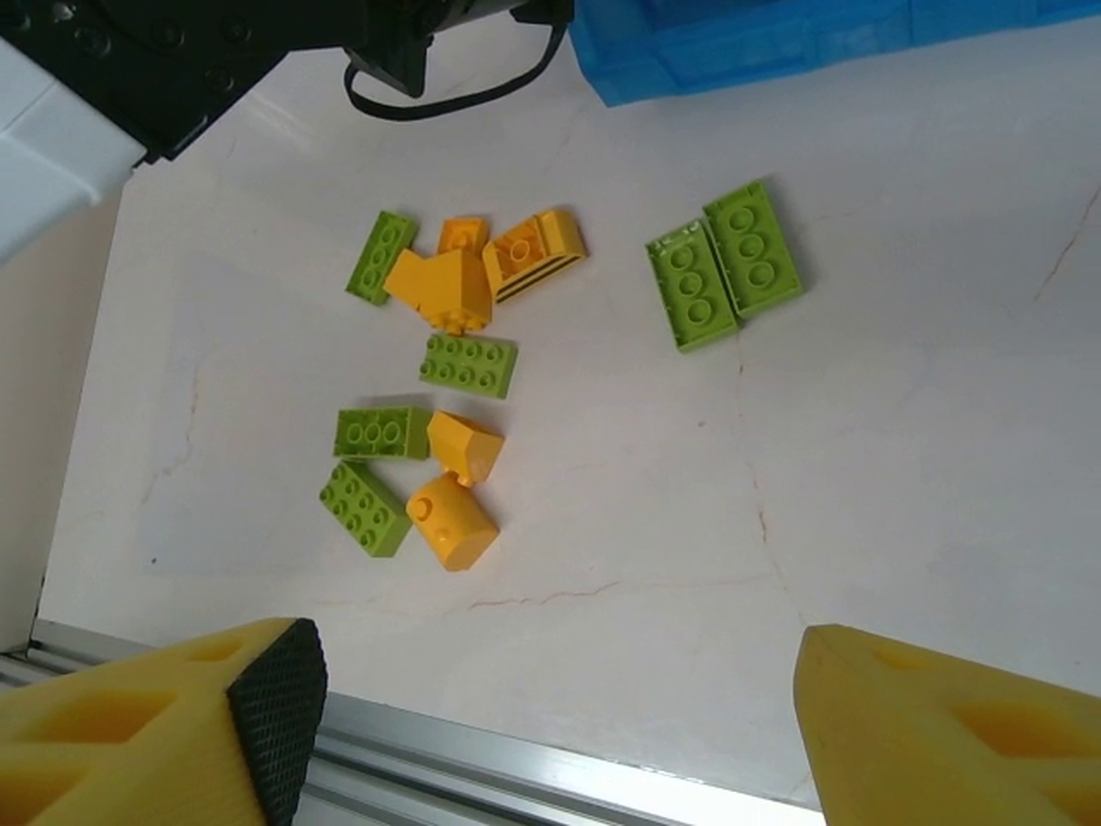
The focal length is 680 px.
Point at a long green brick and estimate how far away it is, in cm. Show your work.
Position in the image: (682, 258)
Opposite edges: (660, 296), (721, 276)
Size in the image = √((721 − 660)² + (296 − 276)²) = 64 px
Actual size ≈ 3.2 cm
Depth = focal length × actual size ÷ size in the image = 680 × 3.2 ÷ 64 = 34.0 cm
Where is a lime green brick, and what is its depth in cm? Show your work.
Position in the image: (356, 498)
Opposite edges: (346, 527), (388, 488)
Size in the image = √((388 − 346)² + (527 − 488)²) = 57 px
Actual size ≈ 3.5 cm
Depth = focal length × actual size ÷ size in the image = 680 × 3.5 ÷ 57 = 41.8 cm
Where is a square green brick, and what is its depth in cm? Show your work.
Position in the image: (375, 431)
Opposite edges: (382, 408), (382, 456)
Size in the image = 456 − 408 = 48 px
Actual size ≈ 3.0 cm
Depth = focal length × actual size ÷ size in the image = 680 × 3.0 ÷ 48 = 42.5 cm
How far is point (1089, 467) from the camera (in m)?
0.256
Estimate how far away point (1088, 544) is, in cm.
25.2
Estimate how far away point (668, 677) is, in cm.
32.3
